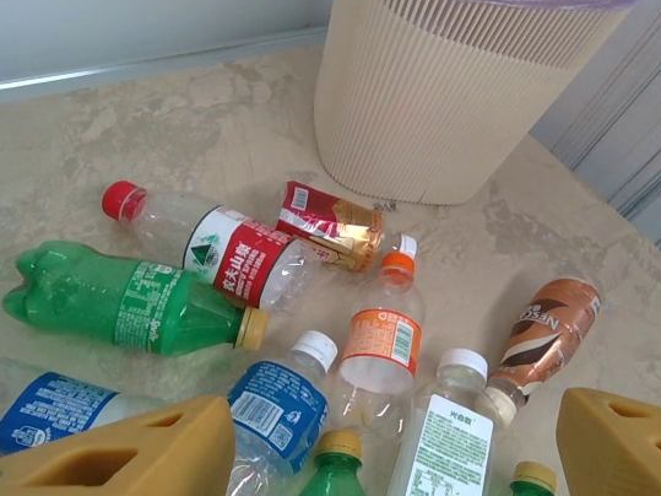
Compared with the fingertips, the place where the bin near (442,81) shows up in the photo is higher.
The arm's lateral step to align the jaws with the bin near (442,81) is 42 mm right.
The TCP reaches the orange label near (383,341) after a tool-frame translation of 6 mm left, 149 mm down and 211 mm forward.
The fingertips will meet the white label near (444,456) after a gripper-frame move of 38 mm right, 209 mm down and 162 mm forward.
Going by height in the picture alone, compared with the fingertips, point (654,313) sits higher.
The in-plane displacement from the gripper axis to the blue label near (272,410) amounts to 71 mm left and 148 mm down.
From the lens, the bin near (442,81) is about 398 mm away.
